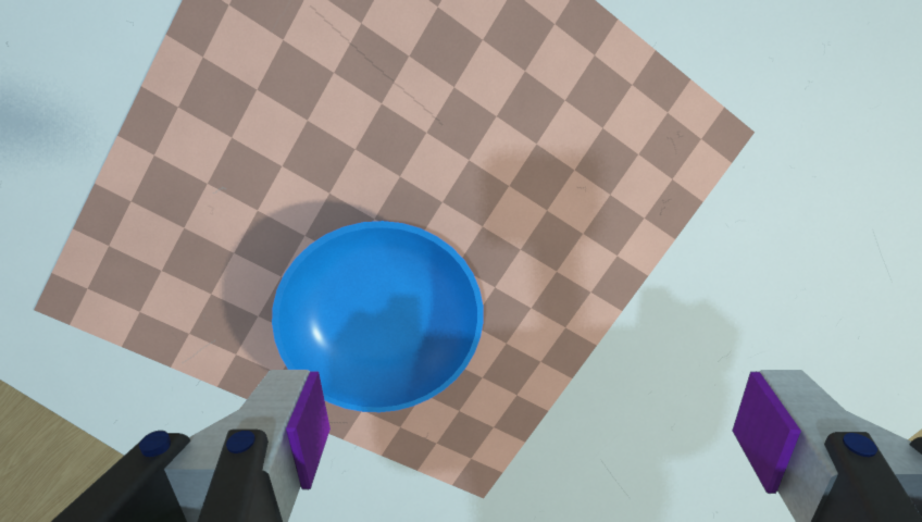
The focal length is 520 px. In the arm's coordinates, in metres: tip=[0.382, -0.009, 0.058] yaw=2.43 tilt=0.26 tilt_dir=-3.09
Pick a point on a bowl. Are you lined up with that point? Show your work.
Bowl: at (378, 315)
Where the gripper would land: (442, 222)
Error right in the picture ≈ -0.034 m
Error up in the picture ≈ -0.045 m
Picture right, in the arm's axes = (cos(yaw), sin(yaw)) = (cos(2.43), sin(2.43)) = (-0.757, 0.653)
Picture up, in the arm's axes = (-sin(yaw), cos(yaw)) = (-0.653, -0.757)
Move = error right * picture right + error up * picture up = -0.034 * (-0.757, 0.653) + (-0.045) * (-0.653, -0.757) = (0.055, 0.012) m
New position = tip + move = (0.382, -0.009) + (0.055, 0.012) = (0.437, 0.003) m
Distance to move = sqrt(0.055^2 + 0.012^2) = 0.056 m
Lined up (within 0.02 m)? 0.056 >= 0.02, so no
